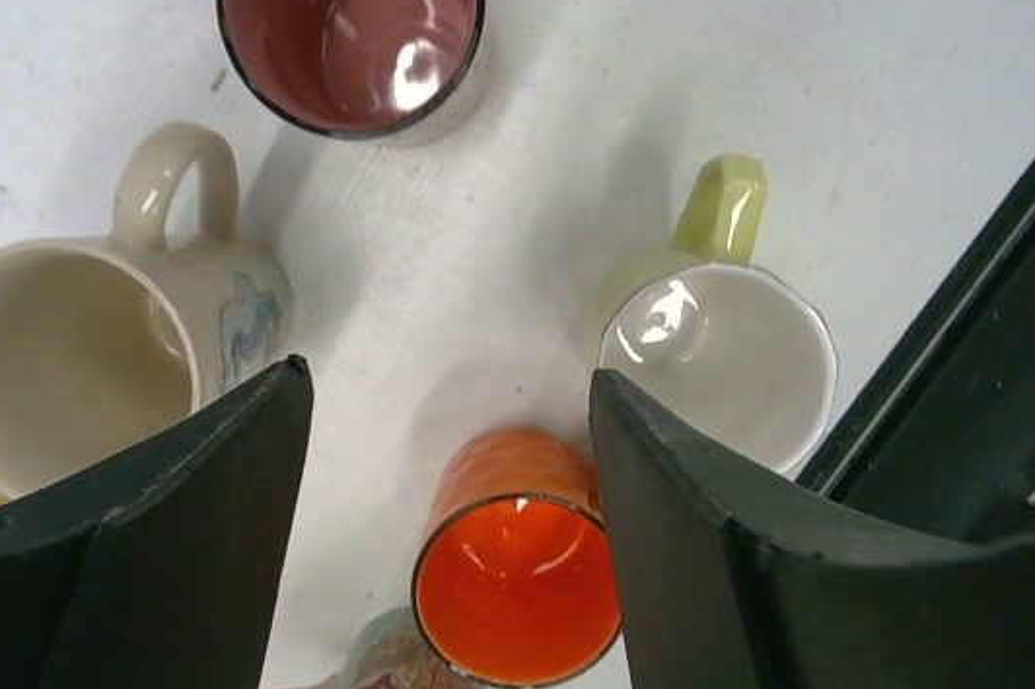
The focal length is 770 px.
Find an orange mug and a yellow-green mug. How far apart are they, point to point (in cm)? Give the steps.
Orange mug: pixel (510, 592), depth: about 36.5 cm
Yellow-green mug: pixel (701, 326), depth: about 36.8 cm
Offset in the image plane: about 15.7 cm
Depth offset = 36.8 - 36.5 = 0.3 cm
Distance = sqrt(offset in the image plane^2 + depth offset^2) = sqrt(15.7^2 + 0.3^2) = 15.7 cm
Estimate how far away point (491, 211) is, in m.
0.36
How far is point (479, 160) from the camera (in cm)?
36.0
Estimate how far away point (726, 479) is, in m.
0.09
